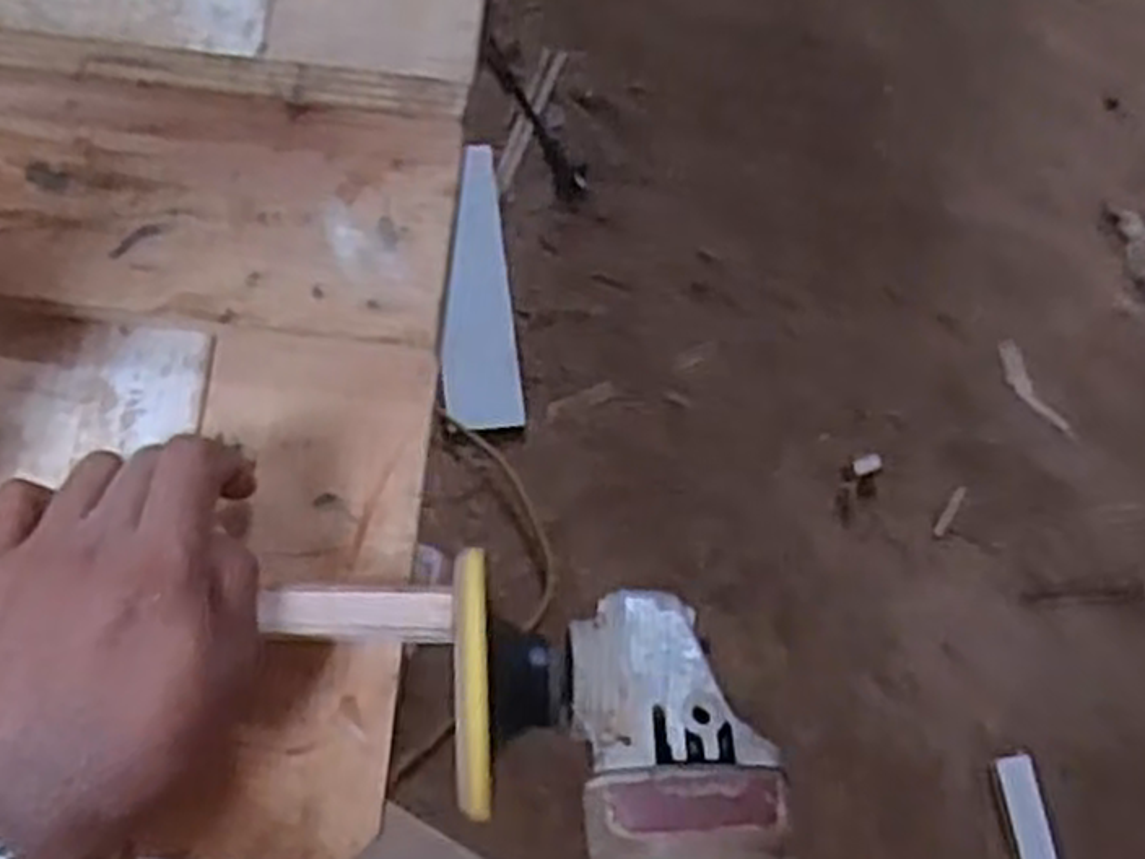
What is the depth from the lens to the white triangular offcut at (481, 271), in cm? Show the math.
Opposite edges: (466, 146), (499, 430)
Physical span across the line of sight ≈ 29.9 cm
Span in pixels = sqrt((499 - 466)^2 + (430 - 146)^2) = 286 px
Focal length ≈ 1270 px
Distance from the camera = focal length * physical span / span in pixels = 1270 * 29.9 / 286 = 132.8 cm
